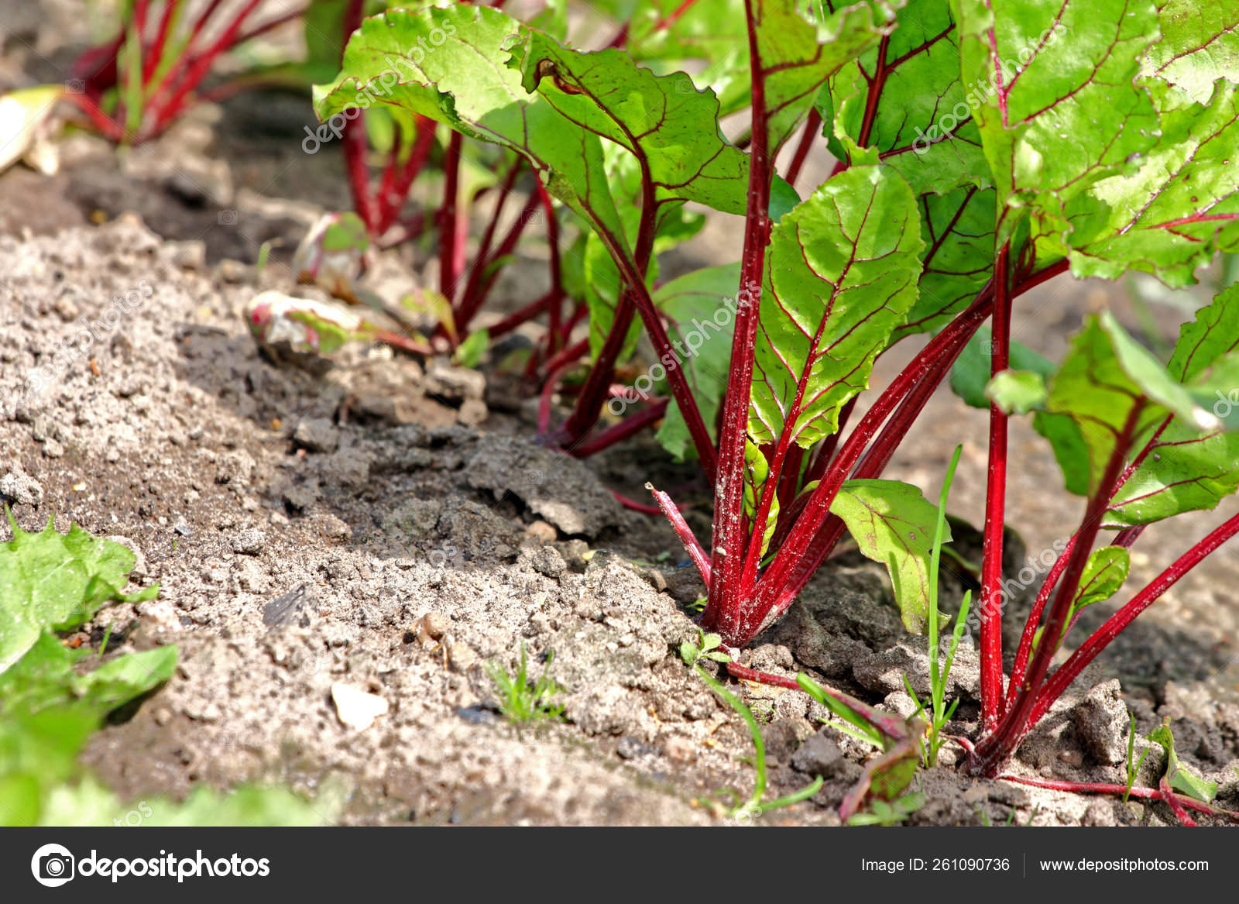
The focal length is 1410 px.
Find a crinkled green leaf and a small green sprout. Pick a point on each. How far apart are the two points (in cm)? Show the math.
Crinkled green leaf: at (833, 300), depth: about 37.7 cm
Small green sprout: at (935, 658), depth: about 36.8 cm
Difference in the image plane: about 9.8 cm
Depth difference = 37.7 - 36.8 = 0.9 cm
Distance = sqrt(difference in the image plane^2 + depth difference^2) = sqrt(9.8^2 + 0.9^2) = 9.8 cm
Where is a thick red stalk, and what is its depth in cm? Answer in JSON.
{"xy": [995, 500], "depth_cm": 37.2}
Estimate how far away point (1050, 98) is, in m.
0.353
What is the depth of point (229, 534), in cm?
41.2
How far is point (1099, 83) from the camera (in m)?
0.354
